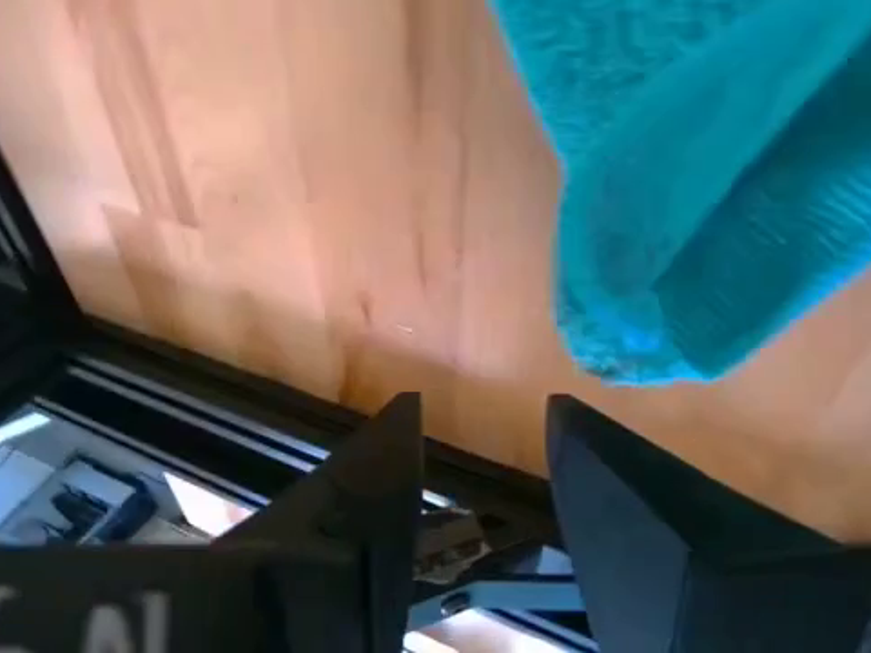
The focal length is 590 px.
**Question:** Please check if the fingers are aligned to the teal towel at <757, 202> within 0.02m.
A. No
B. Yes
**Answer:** A. No

